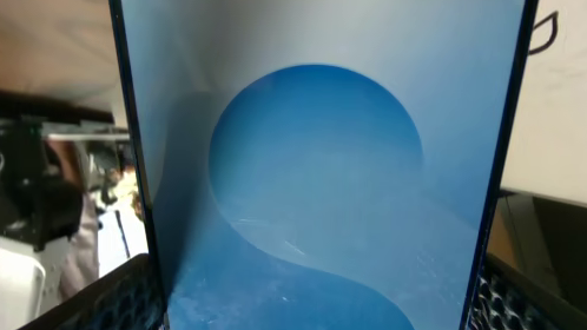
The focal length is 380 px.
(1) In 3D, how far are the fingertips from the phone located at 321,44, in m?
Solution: 0.058 m
